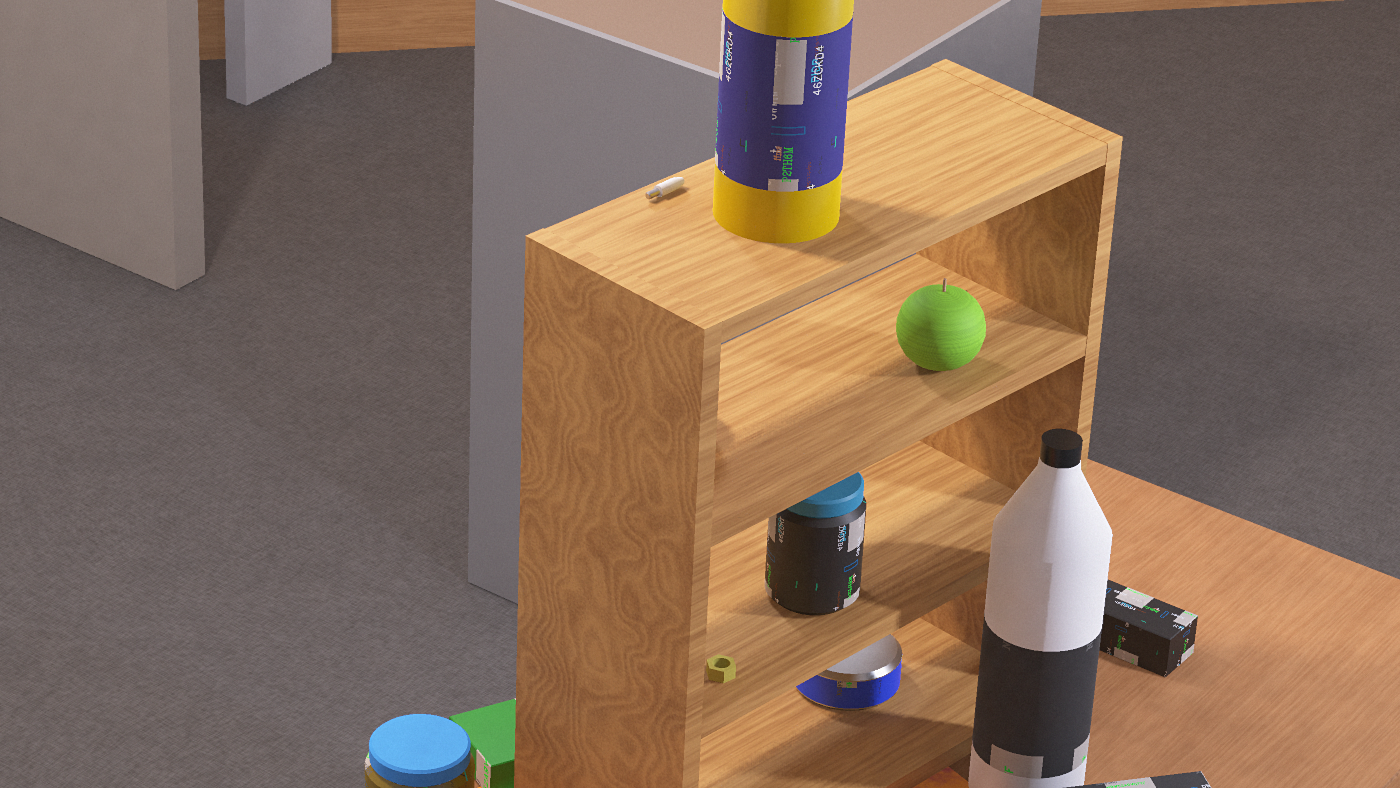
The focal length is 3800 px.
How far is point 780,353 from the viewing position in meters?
2.788

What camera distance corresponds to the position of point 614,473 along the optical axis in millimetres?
2608

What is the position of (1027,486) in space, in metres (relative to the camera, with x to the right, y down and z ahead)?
(0.239, 0.067, 2.766)

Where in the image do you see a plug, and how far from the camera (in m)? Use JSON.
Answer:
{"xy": [665, 187], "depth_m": 2.645}

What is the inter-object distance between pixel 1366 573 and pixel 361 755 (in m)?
1.462

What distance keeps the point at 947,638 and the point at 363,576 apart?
166.3 centimetres

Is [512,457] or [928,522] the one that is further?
[512,457]

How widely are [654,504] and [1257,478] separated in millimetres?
2412

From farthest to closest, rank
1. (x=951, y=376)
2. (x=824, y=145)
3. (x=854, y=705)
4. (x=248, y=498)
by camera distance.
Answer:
(x=248, y=498), (x=854, y=705), (x=951, y=376), (x=824, y=145)

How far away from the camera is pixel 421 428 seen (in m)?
4.901

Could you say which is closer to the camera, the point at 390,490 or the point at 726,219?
the point at 726,219

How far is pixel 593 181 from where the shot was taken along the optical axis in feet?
13.789

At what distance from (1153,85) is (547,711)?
129.93 inches

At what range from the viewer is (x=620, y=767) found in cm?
271.9

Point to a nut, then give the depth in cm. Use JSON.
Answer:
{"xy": [721, 668], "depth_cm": 269.8}

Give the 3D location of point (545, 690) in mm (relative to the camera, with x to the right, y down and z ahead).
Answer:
(-112, 215, 2753)

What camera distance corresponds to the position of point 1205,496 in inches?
190.45

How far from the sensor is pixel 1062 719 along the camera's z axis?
2826 mm

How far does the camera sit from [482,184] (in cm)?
430.7
